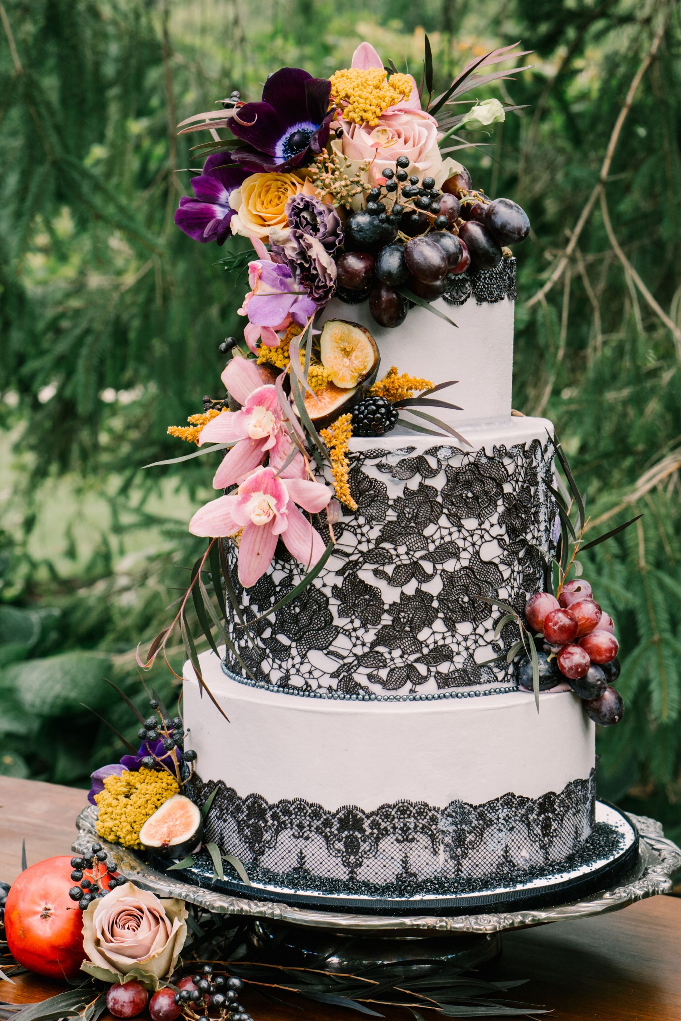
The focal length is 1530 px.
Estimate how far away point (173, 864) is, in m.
0.993
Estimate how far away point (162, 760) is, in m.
1.046
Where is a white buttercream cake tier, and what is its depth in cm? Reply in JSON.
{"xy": [389, 784], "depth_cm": 95.7}
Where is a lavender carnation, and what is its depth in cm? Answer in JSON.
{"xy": [310, 245], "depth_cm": 92.0}
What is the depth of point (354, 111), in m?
0.947
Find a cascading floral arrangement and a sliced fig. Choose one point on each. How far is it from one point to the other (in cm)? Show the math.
Cascading floral arrangement: pixel (316, 247), depth ≈ 91.7 cm
Sliced fig: pixel (348, 353), depth ≈ 94.7 cm
Gap in the image plane ≈ 6.4 cm
Depth gap = 94.7 - 91.7 = 3.0 cm
Total distance = √(gap in the image plane² + depth gap²) = √(6.4² + 3.0²) = 7.1 cm
